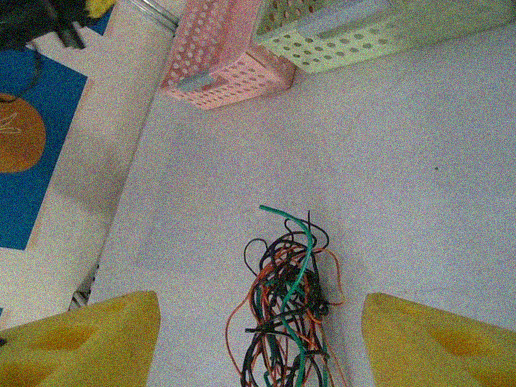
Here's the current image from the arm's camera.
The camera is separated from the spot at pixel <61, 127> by 70.6cm.
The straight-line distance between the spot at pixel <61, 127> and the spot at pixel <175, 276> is 49.1cm.
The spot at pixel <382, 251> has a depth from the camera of 24.5cm.
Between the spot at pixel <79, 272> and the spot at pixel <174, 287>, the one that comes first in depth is the spot at pixel <174, 287>.
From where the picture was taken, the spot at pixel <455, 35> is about 24.7cm away.
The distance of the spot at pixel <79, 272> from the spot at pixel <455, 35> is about 82.9cm.
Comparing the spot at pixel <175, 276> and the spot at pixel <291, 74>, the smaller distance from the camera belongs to the spot at pixel <291, 74>.
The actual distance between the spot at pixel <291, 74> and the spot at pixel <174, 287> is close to 32.1cm.
